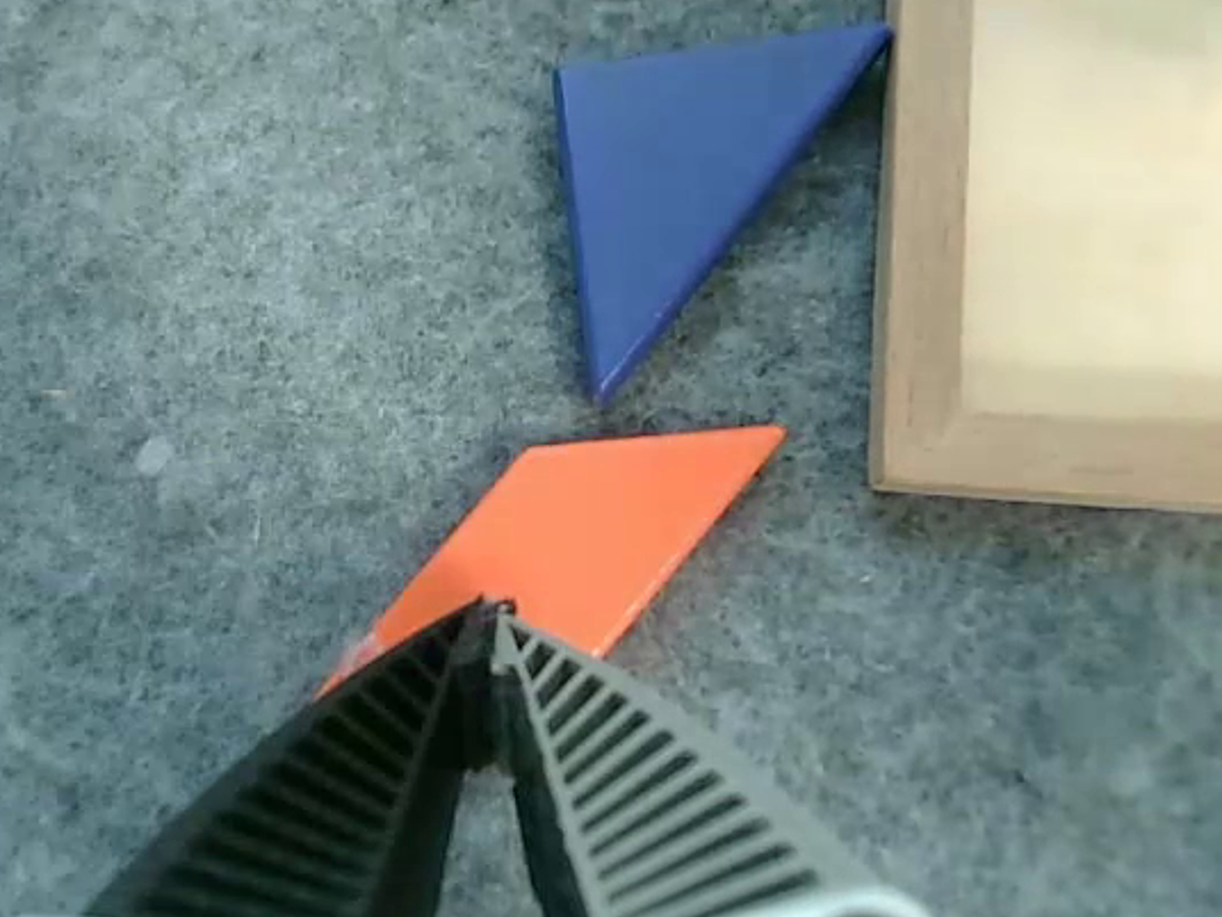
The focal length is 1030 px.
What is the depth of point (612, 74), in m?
0.142
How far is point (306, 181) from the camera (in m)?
0.153
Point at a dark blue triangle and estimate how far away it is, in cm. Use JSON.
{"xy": [678, 140], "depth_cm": 13.9}
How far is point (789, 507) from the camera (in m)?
0.139
